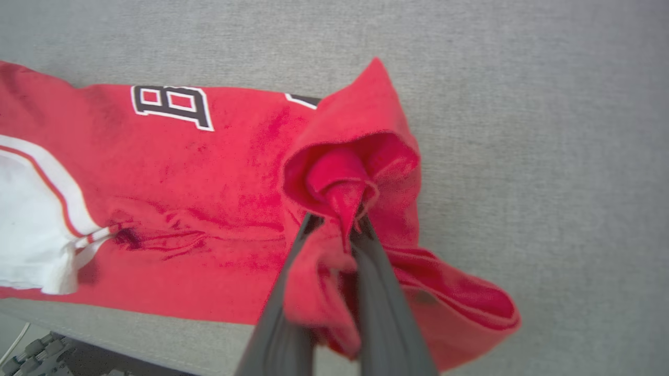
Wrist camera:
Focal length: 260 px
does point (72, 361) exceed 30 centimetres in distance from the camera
yep

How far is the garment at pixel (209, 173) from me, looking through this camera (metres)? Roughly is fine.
0.16 metres

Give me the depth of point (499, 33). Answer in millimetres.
164 millimetres

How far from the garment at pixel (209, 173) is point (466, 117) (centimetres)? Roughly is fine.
16 centimetres

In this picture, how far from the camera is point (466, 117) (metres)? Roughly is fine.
0.16 metres

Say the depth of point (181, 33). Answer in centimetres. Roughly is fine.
19 centimetres

